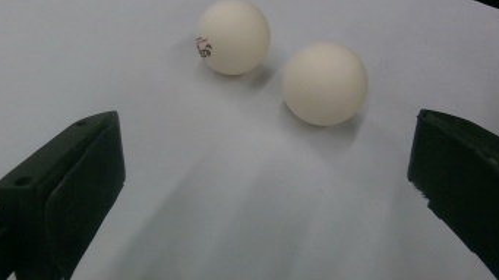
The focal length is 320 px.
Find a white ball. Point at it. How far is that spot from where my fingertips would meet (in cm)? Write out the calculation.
Where the fingertips would meet: at (261, 125), depth ~ 11.4 cm
White ball: at (233, 40), depth ~ 15.6 cm
Ahead = object depth - fingertip depth = 15.6 - 11.4 = 4.2 cm
Right of the fingertips ~ -1.0 cm
Down from the fingertips ~ -3.9 cm
Distance = sqrt(ahead**2 + right**2 + down**2) = sqrt(4.2**2 + (-1.0)**2 + (-3.9)**2) = 5.8 cm
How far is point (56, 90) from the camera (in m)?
0.160
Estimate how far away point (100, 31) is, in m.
0.196
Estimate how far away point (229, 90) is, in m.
0.173
